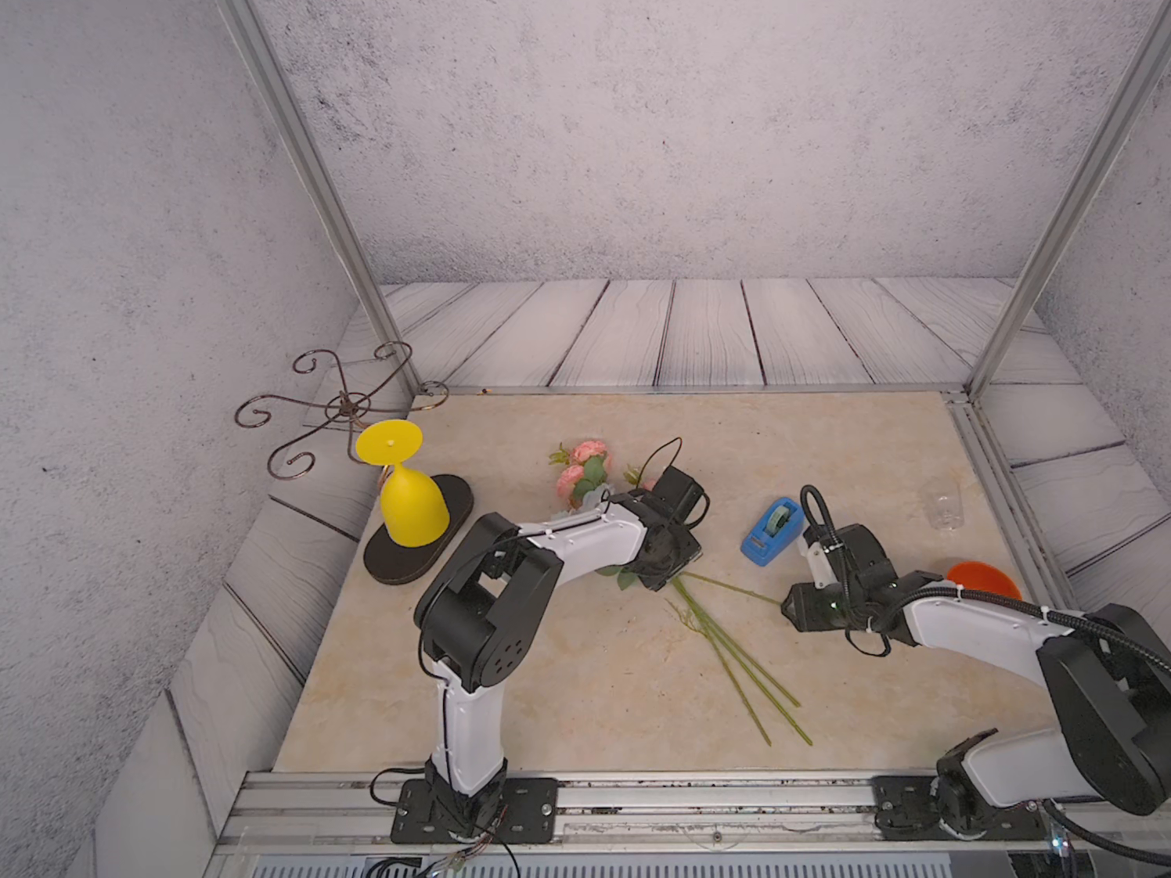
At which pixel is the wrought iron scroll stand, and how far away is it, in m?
(348, 406), 0.774 m
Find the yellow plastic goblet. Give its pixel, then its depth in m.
(412, 508), 0.770 m
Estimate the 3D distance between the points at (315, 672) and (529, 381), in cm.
65.2
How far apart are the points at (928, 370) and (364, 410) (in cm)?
107.0
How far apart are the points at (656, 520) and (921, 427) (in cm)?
71.5
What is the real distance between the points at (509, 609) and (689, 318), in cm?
76.9
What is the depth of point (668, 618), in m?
0.919
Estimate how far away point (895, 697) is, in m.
0.842
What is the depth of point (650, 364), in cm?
123.2
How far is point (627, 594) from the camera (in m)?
0.943
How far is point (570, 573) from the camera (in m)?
0.585
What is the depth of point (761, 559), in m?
0.964
